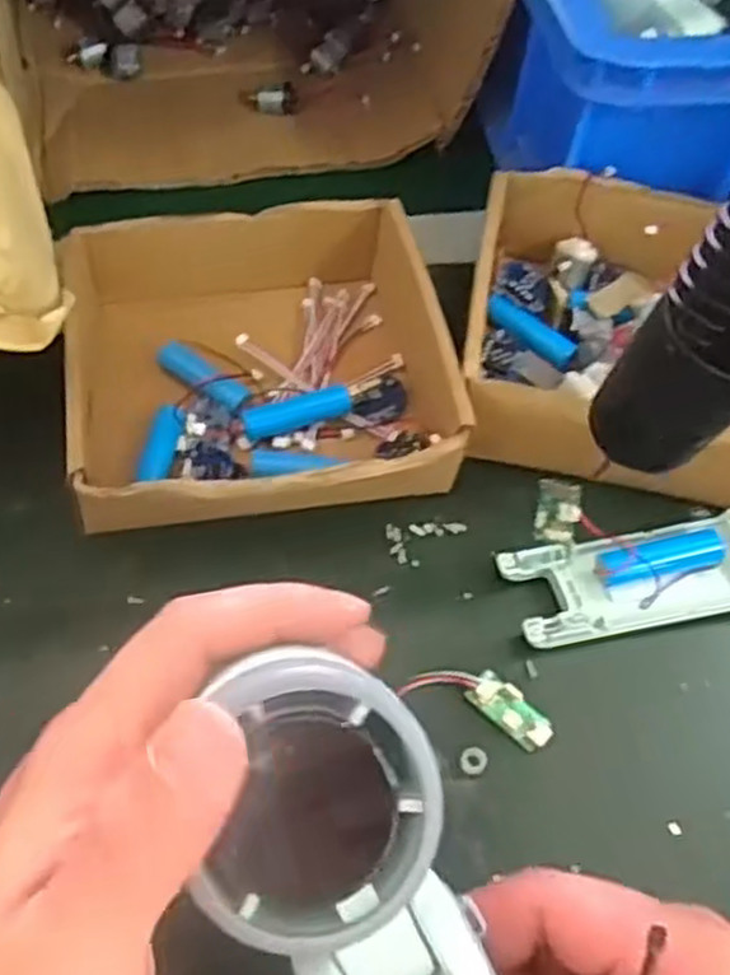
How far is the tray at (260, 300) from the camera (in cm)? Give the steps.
Edge pixels: (63, 365), (461, 368)
Real span ≈ 17.8 cm
Span in pixels = √((461 − 63)² + (368 − 365)²) = 398 px
Focal length ≈ 880 px
Distance = focal length × real span / span in pixels = 880 × 17.8 / 398 = 39.4 cm
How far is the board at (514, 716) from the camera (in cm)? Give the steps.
Edge pixels: (475, 678), (548, 743)
Real span ≈ 3.7 cm
Span in pixels = √((548 − 475)² + (743 − 678)²) = 98 px
Distance = focal length × real span / span in pixels = 880 × 3.7 / 98 = 33.2 cm
